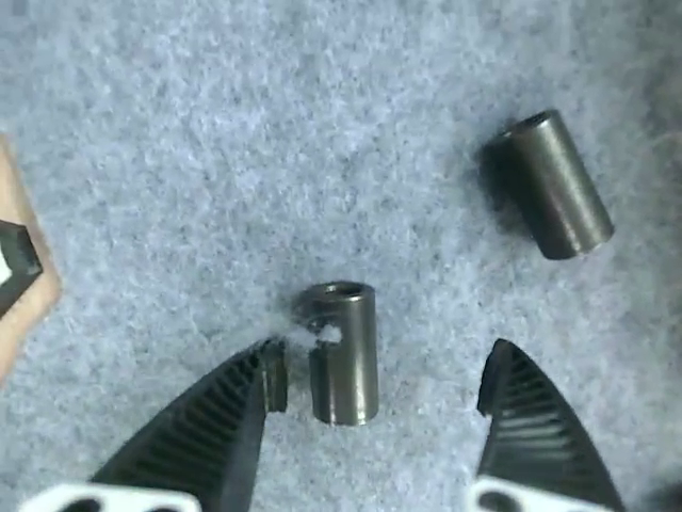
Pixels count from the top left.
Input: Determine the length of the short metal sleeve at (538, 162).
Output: It measures roughly 37 mm.
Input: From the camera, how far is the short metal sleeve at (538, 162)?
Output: About 120 mm from the camera.
